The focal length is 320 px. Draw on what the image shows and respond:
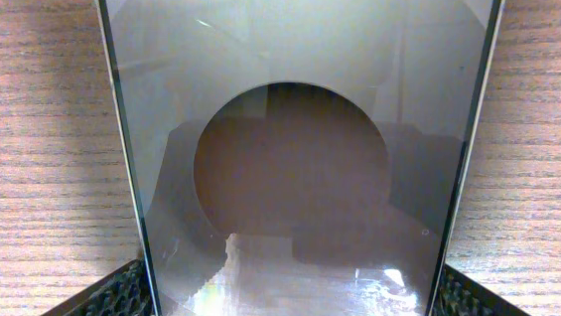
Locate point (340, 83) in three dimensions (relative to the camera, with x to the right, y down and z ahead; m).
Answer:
(0.014, -0.017, 0.075)

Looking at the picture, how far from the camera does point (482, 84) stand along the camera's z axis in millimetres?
74

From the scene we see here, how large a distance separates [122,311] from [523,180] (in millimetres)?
107

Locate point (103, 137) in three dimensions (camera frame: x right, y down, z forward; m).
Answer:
(-0.045, -0.005, 0.085)

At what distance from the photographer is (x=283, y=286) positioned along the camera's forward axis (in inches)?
3.77

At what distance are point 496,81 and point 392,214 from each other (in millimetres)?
41

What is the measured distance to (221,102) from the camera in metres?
0.08

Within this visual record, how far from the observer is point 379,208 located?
85 mm

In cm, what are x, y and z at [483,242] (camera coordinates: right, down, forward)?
(5.8, 2.4, 8.8)

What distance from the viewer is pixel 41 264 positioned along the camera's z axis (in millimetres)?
100

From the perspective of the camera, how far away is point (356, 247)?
0.09 meters

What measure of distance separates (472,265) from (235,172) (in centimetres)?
7.4

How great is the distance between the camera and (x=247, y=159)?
0.271 ft

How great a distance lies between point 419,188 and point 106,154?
0.271ft

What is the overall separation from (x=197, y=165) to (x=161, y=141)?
0.01 m

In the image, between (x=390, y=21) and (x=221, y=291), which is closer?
(x=390, y=21)

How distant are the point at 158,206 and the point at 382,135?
0.203 ft

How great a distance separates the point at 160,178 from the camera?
0.282 feet

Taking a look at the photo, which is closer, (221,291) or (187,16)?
(187,16)

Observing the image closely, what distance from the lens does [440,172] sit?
81mm
